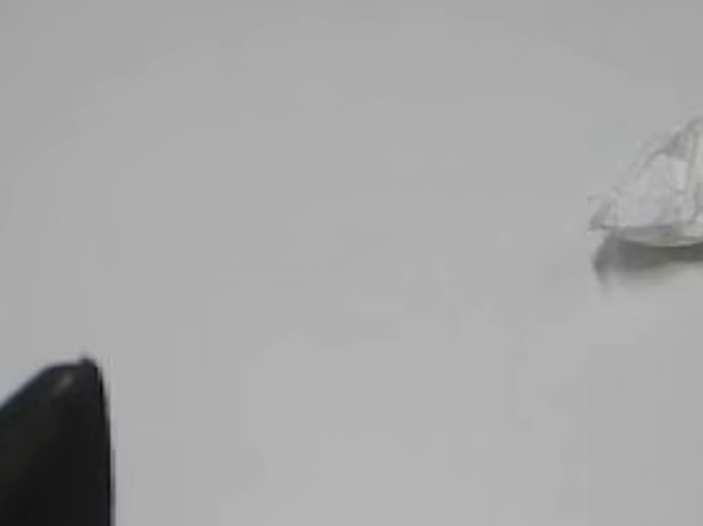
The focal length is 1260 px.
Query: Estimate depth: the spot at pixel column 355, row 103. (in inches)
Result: 19in
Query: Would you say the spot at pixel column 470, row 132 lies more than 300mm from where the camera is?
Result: yes
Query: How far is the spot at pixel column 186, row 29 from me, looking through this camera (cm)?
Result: 52cm
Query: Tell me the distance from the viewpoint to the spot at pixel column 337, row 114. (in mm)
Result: 478mm
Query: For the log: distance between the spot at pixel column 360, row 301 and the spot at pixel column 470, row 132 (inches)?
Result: 3in
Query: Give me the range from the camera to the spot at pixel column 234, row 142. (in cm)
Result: 47cm
